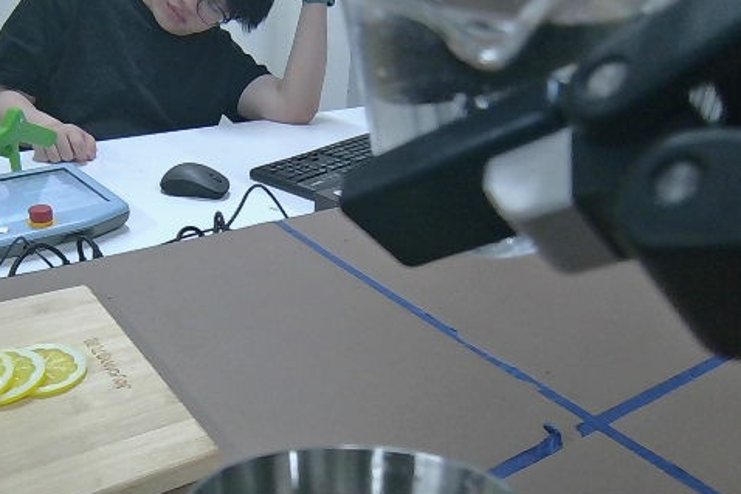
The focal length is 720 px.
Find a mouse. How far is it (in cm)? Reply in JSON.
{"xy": [193, 178], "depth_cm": 108.8}
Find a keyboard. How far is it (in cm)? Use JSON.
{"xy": [321, 160], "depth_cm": 121.5}
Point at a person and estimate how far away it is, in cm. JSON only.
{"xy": [143, 64], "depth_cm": 142.5}
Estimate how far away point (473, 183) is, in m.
0.10
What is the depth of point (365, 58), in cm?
10.7
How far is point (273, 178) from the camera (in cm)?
114.6
